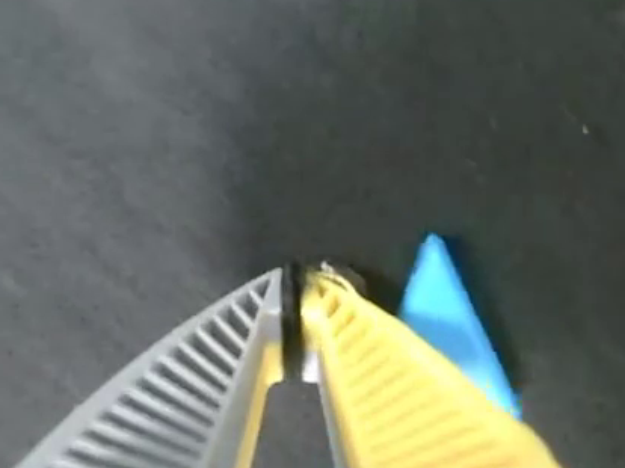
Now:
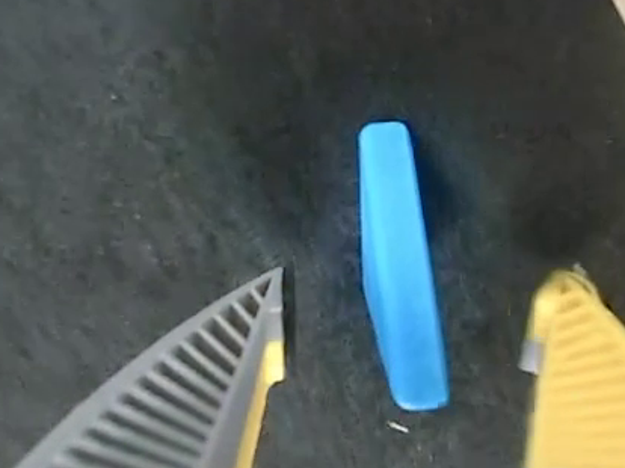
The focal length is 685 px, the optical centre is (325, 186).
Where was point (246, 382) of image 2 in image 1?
on the gripper
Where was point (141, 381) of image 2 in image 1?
on the gripper
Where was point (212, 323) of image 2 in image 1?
on the gripper
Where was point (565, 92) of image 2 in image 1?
out of view
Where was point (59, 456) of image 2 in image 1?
on the gripper
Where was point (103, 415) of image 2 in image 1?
on the gripper
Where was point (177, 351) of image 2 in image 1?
on the gripper
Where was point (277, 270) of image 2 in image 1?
on the gripper
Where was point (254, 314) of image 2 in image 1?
on the gripper
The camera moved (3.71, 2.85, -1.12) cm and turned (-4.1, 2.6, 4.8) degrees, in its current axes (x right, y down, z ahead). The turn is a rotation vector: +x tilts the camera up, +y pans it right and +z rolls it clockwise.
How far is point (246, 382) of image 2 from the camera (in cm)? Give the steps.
Match in image 1: it moves with the camera, so can't triangulate
Depth ≈ 10.1 cm
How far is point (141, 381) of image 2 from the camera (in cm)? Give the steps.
Match in image 1: it moves with the camera, so can't triangulate
Depth ≈ 9.6 cm
